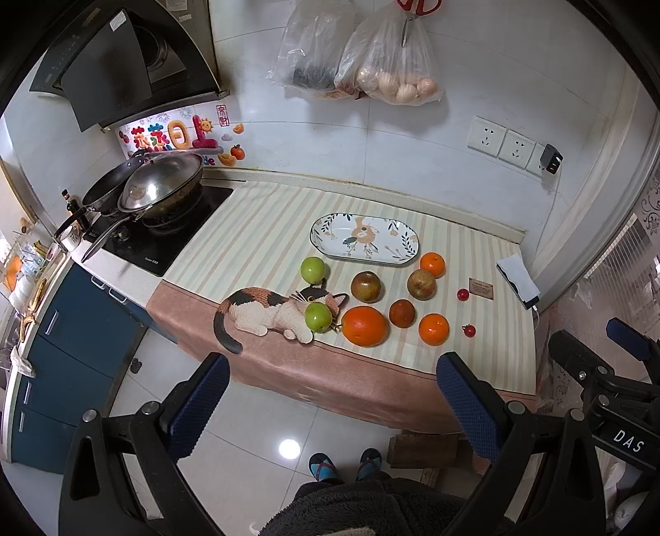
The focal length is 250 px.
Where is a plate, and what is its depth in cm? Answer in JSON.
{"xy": [370, 239], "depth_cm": 65.3}
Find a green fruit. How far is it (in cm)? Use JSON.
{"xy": [317, 313], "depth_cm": 48.6}
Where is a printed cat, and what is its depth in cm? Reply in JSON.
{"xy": [258, 309], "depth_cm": 54.2}
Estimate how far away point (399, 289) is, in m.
0.572
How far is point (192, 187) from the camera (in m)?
0.646
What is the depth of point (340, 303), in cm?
55.1
